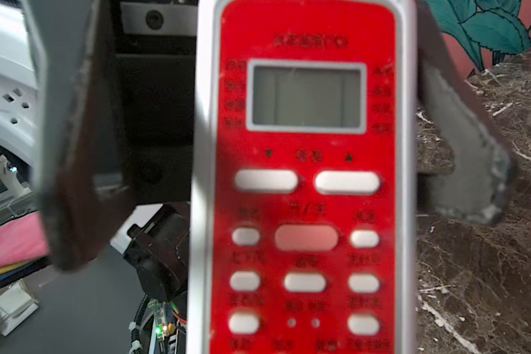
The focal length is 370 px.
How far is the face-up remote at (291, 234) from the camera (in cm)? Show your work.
Actual size: about 5.1 cm
Edges: (191, 233), (414, 237)
Apparent size = sqrt((414 - 191)^2 + (237 - 233)^2) = 223 px
Depth = focal length * actual size / apparent size = 370 * 5.1 / 223 = 8.5 cm
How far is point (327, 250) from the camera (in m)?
0.08
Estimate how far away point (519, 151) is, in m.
0.49
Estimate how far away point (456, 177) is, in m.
0.09
